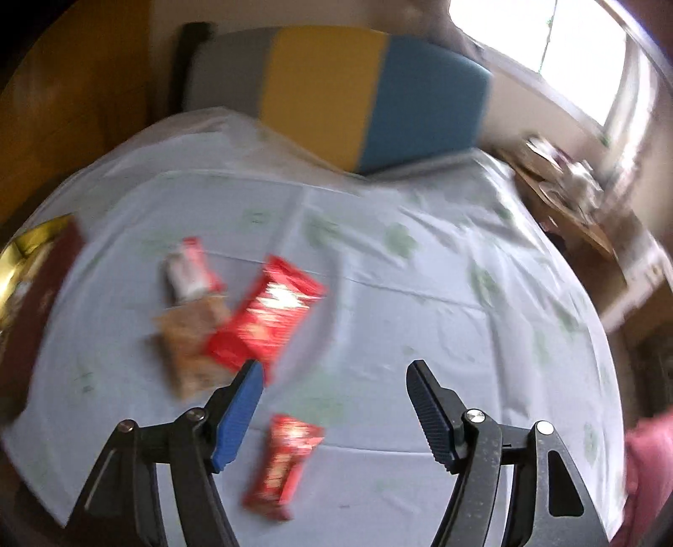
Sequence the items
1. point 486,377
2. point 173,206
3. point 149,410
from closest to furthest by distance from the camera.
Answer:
point 149,410, point 486,377, point 173,206

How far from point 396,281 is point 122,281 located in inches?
12.52

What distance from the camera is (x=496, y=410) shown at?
20.2 cm

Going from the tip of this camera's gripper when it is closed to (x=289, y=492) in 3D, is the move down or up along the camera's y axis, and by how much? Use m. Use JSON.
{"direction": "down", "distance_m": 0.096}

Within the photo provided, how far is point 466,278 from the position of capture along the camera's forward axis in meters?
0.304

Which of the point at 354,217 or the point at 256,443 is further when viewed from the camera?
the point at 354,217

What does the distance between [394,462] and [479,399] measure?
106mm

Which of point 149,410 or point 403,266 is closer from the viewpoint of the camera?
point 149,410

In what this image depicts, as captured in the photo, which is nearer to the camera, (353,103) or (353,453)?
(353,453)

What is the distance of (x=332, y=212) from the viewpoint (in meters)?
0.341

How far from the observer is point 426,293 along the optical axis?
0.281m

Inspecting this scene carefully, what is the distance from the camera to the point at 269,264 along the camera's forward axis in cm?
24.1

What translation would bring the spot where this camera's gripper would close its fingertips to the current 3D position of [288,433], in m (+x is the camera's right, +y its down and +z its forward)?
(-0.034, 0.064, 0.036)

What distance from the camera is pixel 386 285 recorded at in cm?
27.9

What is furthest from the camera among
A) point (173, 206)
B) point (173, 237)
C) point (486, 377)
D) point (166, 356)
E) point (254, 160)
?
point (254, 160)

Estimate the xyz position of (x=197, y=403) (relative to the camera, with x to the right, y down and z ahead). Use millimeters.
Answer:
(-110, 88, 173)

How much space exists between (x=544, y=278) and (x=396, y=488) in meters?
0.403

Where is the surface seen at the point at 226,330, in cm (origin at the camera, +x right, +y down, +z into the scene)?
(-8.4, 2.9, 18.9)

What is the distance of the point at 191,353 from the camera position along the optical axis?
180 millimetres

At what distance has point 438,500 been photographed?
0.486 ft

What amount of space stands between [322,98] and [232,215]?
25.10 inches

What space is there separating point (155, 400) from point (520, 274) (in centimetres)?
48.4

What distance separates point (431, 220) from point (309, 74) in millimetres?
680

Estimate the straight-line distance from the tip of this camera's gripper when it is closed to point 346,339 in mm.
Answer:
105

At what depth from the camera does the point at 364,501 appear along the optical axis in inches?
5.77

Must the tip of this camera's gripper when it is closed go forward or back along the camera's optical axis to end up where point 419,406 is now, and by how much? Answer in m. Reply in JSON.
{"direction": "back", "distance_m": 0.039}

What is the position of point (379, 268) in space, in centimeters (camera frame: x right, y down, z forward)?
(5.2, -2.8, 29.3)
